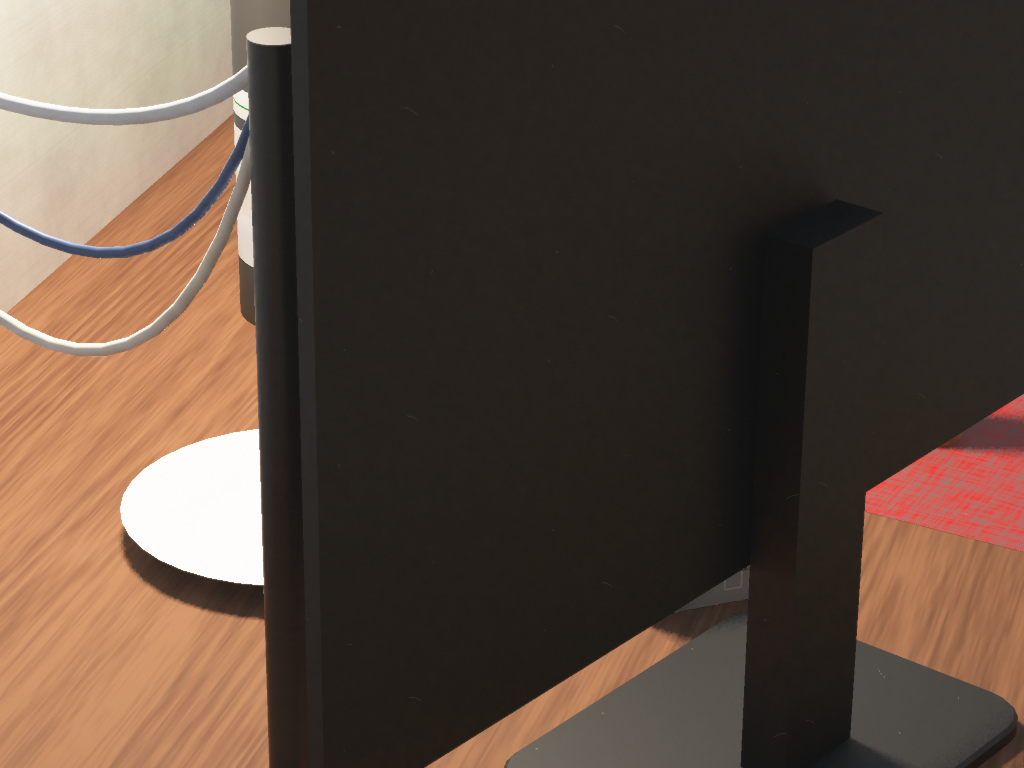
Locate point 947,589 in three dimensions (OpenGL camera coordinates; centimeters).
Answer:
(23.1, -10.9, -159.9)

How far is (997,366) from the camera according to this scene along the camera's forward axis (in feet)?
4.971

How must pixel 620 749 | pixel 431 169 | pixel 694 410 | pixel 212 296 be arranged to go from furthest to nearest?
1. pixel 212 296
2. pixel 620 749
3. pixel 694 410
4. pixel 431 169

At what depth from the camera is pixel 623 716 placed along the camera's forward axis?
1.461m

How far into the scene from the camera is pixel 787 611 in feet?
4.493

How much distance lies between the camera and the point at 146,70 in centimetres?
208.8

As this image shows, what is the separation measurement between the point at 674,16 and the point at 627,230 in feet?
0.290

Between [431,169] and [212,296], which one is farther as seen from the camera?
[212,296]

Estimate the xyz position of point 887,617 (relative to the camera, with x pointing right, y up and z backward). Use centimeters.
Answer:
(19.5, -12.2, -157.1)

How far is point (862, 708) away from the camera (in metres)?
1.469

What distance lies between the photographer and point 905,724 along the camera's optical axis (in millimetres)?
1456

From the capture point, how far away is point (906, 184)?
1393 millimetres

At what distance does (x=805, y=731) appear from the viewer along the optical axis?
1.408m

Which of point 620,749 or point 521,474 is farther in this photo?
point 620,749

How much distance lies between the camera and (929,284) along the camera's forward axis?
4.713 ft

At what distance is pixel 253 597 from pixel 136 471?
166 mm

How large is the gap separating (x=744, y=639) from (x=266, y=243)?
1.336 feet

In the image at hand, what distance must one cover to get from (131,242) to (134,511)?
16.71 inches

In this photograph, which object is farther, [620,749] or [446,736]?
[620,749]

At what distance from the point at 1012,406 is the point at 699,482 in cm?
52.7

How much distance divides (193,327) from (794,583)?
644 mm

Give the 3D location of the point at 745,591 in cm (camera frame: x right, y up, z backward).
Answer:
(12.2, -10.9, -158.4)

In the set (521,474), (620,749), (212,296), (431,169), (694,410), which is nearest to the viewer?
(431,169)
